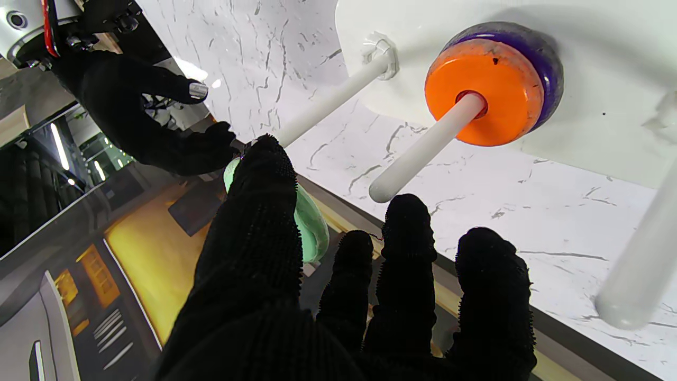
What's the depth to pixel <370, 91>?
8.2 in
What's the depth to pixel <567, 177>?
7.0 in
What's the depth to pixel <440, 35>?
5.5 in
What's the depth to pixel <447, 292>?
22.3 in
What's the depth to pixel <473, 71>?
4.5 in
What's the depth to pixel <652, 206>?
2.9 in
